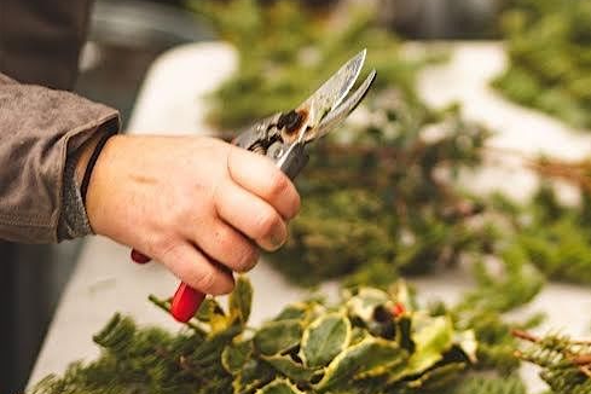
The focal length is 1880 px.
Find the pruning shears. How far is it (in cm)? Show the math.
Pixel: (288, 144)
Opposite edges: (172, 316), (365, 52)
Size in the image = √((365 − 172)² + (316 − 52)²) = 327 px
Real size ≈ 19.9 cm
Depth = focal length × real size ÷ size in the image = 1880 × 19.9 ÷ 327 = 114.4 cm
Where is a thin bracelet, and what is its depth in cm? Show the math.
Pixel: (92, 162)
Opposite edges: (81, 203), (113, 129)
Size in the image = √((113 − 81)² + (203 − 129)²) = 81 px
Real size ≈ 4.8 cm
Depth = focal length × real size ÷ size in the image = 1880 × 4.8 ÷ 81 = 111.4 cm
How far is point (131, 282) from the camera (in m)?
1.391
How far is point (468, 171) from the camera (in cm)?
157.7
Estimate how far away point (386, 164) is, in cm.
150.8
